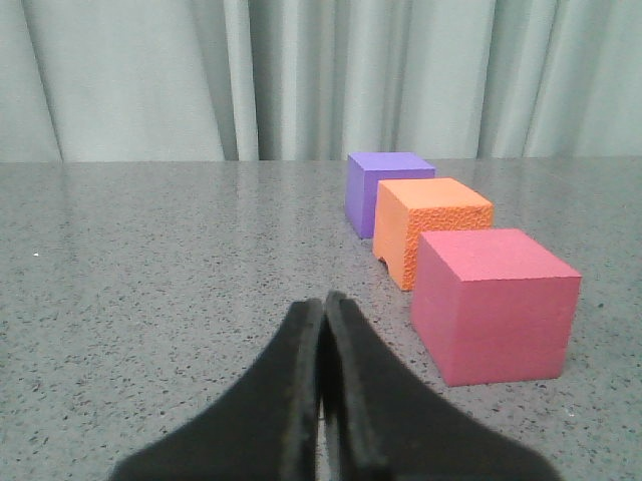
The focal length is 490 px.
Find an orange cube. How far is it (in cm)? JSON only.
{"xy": [413, 205], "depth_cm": 31.5}
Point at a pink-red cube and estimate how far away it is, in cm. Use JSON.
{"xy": [496, 298], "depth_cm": 22.9}
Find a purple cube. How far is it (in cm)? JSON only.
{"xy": [368, 167], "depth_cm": 40.2}
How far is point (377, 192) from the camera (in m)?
0.370
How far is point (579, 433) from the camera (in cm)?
21.7
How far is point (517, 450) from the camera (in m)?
0.063
